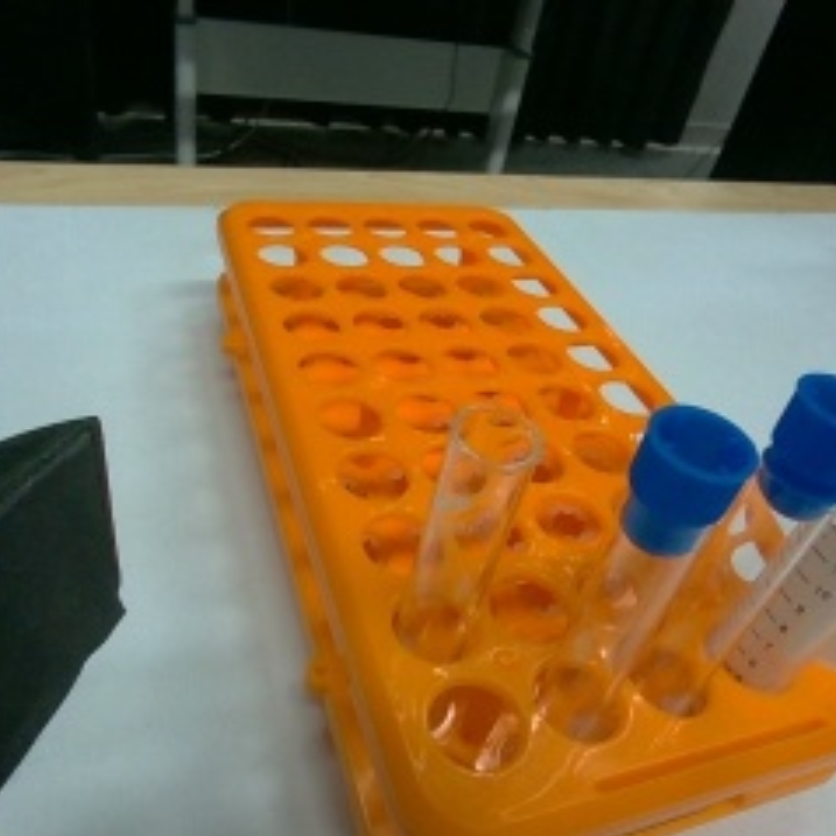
- If the blue cap at pixel (694, 463) is nudged a bit to the right in the camera view, does the horizontal gap between it and the test tube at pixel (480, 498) shrink?
A. no B. yes
- A. no
- In a mirror-image copy of the picture, is the test tube farther right than the blue cap at pixel (694, 463)?
A. no B. yes
- B. yes
